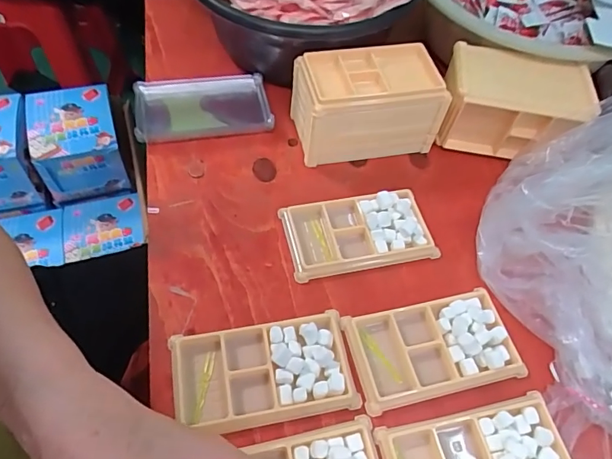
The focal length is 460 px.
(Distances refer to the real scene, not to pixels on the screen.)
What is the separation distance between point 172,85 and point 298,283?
0.27 metres

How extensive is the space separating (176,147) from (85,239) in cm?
46.8

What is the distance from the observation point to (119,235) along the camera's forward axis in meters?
0.85

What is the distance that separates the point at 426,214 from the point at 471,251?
55 mm

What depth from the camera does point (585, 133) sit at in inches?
16.78

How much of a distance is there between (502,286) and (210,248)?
0.26 m

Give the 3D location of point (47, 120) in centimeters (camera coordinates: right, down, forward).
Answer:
(-46.5, -19.6, 82.2)

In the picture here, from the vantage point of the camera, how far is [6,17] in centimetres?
93.8

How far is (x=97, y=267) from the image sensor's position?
553 millimetres

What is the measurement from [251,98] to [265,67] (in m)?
0.04

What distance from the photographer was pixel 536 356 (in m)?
0.38

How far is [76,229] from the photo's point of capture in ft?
2.77

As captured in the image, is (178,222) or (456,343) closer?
(456,343)

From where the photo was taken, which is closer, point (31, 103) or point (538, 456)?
point (538, 456)

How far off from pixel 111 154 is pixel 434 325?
675mm

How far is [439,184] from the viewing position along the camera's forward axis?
0.48 metres

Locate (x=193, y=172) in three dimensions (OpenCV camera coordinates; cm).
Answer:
(-11.1, -5.6, 45.4)

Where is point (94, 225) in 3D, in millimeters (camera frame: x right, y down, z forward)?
(-394, -8, 853)

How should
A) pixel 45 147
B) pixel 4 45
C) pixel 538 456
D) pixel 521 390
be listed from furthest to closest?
1. pixel 4 45
2. pixel 45 147
3. pixel 521 390
4. pixel 538 456

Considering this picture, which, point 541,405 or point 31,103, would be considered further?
point 31,103

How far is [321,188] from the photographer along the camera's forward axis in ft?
1.50

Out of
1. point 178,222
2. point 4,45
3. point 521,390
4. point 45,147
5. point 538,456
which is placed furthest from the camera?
point 4,45

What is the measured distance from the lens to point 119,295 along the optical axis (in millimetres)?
552
